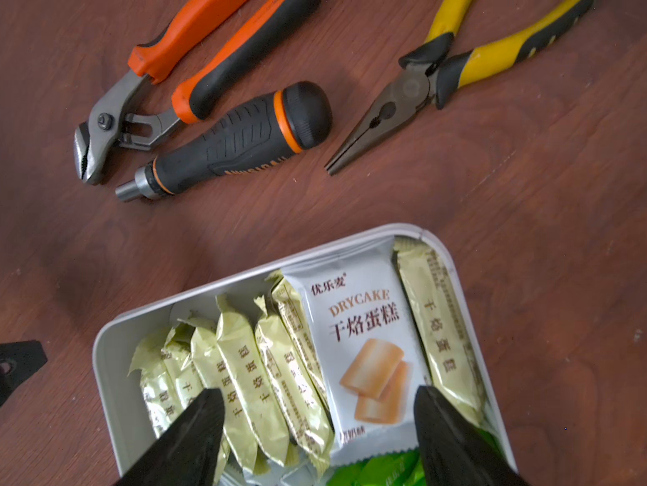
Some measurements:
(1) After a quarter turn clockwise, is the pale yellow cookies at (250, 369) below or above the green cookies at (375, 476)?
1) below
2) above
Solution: 2
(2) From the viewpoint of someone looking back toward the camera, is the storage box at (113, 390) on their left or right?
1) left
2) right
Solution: 2
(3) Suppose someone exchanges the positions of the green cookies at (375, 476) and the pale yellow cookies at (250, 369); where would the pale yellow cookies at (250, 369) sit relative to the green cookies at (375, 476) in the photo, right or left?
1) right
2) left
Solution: 1
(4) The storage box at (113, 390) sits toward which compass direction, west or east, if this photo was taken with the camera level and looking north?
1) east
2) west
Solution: 2
